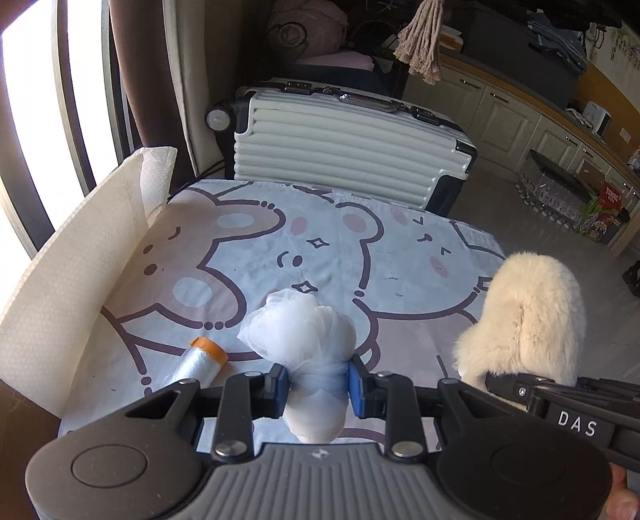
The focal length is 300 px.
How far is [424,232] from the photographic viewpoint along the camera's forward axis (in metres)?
0.569

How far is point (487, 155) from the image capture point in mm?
1249

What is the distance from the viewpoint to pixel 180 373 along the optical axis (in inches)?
11.71

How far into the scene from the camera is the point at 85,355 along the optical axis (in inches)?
12.87

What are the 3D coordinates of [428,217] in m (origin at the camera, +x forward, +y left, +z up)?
(0.592, -0.232, 0.160)

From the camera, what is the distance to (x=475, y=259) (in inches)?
21.73

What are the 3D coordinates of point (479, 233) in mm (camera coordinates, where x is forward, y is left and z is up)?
(606, -368, 136)

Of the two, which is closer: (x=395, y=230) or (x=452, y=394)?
(x=452, y=394)

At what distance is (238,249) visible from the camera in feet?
1.546

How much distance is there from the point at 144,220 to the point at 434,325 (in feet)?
1.749

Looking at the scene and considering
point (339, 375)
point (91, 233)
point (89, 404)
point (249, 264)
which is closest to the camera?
point (339, 375)

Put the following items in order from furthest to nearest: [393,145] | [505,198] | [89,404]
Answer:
[505,198], [393,145], [89,404]

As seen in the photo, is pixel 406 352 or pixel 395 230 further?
pixel 395 230

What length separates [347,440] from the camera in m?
0.314

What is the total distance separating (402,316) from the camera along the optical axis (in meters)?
0.435

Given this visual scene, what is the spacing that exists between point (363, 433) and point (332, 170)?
1.568 feet

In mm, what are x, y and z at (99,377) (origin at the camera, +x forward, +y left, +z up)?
(312, 295, -113)

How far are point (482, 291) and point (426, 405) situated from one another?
49.1 centimetres

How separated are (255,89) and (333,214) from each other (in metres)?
0.309

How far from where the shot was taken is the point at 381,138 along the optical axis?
0.500m

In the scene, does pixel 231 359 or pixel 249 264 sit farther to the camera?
pixel 249 264

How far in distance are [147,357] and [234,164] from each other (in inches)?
18.19

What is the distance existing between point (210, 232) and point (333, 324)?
418 millimetres
